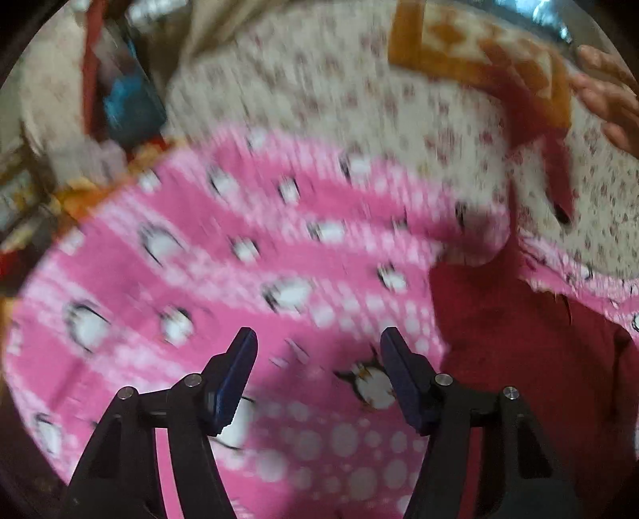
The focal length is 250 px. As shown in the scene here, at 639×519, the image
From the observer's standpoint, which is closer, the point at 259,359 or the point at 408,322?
the point at 259,359

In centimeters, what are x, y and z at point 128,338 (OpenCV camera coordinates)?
(-18.8, 7.0, 18.2)

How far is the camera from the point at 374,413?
0.148 m

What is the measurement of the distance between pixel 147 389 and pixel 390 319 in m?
0.228

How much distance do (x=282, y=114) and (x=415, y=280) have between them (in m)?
0.386

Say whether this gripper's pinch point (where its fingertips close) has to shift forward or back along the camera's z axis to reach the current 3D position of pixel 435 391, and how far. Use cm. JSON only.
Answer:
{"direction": "back", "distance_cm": 6.1}

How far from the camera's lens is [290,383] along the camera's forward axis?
0.545ft

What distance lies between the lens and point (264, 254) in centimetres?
31.2

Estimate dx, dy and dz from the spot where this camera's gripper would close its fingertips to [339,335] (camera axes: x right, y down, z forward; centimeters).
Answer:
(1.7, 2.3, 7.5)

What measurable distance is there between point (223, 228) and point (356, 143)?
0.259 m

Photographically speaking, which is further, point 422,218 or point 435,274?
point 422,218

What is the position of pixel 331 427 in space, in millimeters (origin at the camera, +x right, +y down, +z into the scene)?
(8, 107, 140)

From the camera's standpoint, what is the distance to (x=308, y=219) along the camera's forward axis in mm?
372

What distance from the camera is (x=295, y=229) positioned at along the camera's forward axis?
359 millimetres

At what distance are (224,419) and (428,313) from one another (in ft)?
0.713

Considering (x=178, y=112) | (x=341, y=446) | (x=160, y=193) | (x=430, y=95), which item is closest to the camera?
(x=341, y=446)

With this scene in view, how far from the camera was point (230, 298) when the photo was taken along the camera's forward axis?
0.242m

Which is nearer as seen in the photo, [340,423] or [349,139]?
[340,423]

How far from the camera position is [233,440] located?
12.5cm

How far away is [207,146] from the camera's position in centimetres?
38.1

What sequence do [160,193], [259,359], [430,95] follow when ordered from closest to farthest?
[259,359], [160,193], [430,95]

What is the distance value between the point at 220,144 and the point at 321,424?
457 mm

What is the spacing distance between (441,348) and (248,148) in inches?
16.61

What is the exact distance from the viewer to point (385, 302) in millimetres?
242

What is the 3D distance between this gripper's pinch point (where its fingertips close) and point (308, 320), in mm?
86

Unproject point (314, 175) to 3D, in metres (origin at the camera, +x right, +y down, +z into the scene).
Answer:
(-0.009, -0.148, 0.373)

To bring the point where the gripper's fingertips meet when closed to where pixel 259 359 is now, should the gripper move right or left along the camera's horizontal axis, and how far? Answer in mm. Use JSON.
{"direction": "left", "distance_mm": 47}
